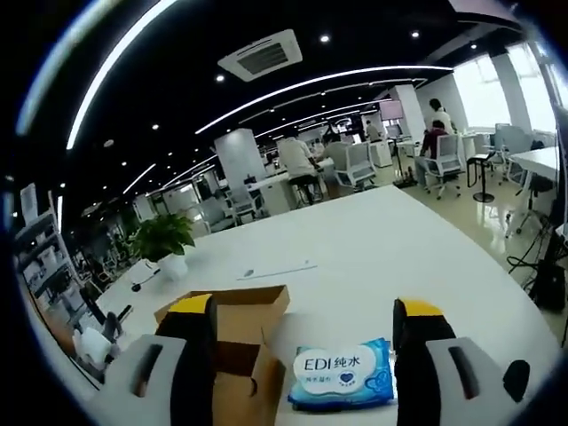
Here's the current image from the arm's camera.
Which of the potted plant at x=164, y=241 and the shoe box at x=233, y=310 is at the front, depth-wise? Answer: shoe box
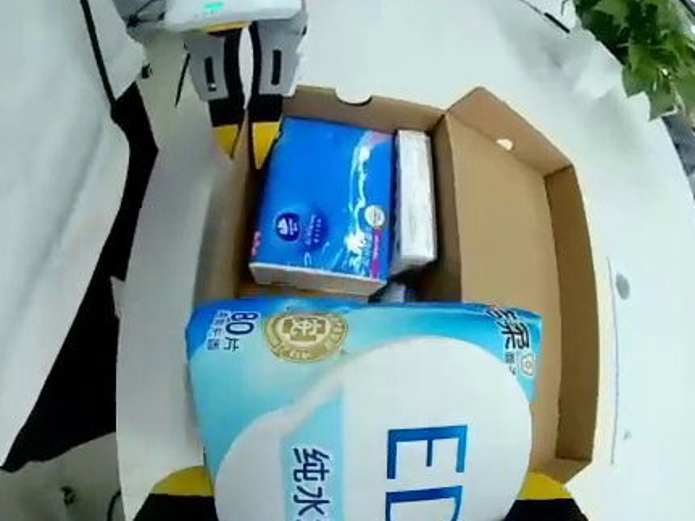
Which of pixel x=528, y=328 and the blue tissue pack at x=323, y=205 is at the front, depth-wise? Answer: pixel x=528, y=328
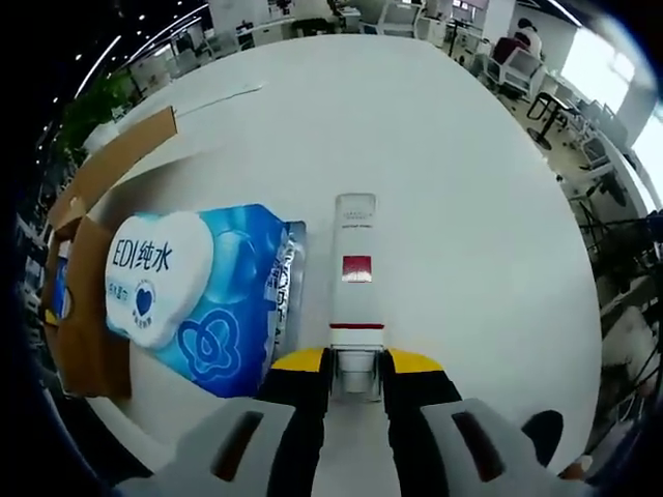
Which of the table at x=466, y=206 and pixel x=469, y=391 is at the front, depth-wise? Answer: pixel x=469, y=391
